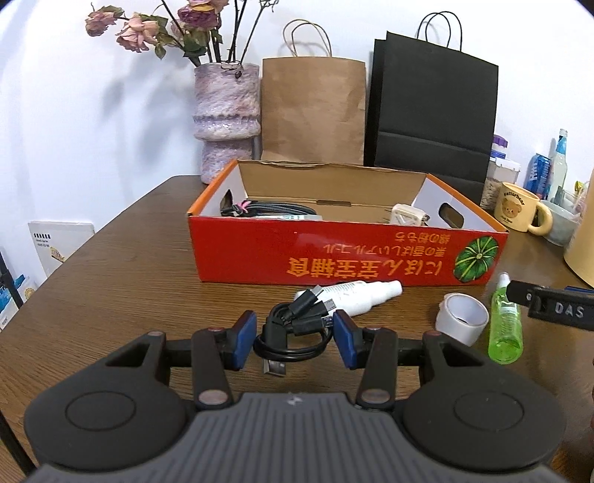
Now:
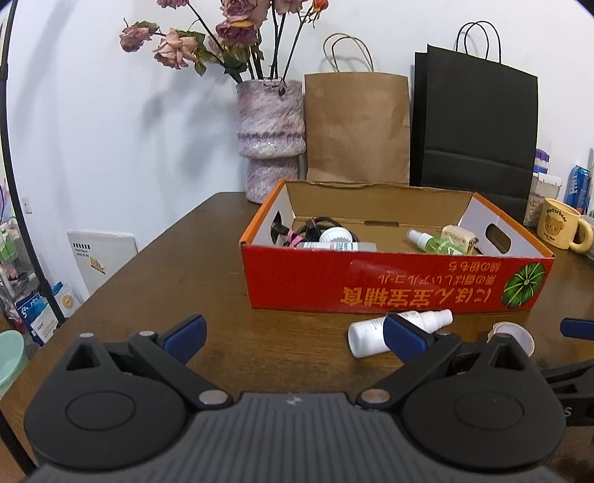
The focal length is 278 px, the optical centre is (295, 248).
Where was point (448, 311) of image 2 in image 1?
[397, 283]
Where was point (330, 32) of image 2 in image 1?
[291, 17]
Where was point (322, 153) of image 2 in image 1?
[276, 135]
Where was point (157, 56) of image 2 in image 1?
[119, 39]
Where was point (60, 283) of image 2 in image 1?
[22, 276]
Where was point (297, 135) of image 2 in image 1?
[252, 117]
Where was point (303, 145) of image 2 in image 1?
[257, 127]
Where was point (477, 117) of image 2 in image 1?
[433, 102]
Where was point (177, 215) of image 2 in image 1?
[134, 200]
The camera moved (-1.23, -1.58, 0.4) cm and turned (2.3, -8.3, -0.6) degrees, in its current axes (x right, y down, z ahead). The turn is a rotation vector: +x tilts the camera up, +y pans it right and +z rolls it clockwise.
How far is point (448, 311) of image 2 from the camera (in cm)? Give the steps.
In image 1: (397, 283)
Lens distortion: too large to triangulate
Depth ≈ 21.8 cm
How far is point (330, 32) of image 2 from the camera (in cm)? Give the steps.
In image 1: (291, 17)
Lens distortion: too large to triangulate
Depth ≈ 44.4 cm
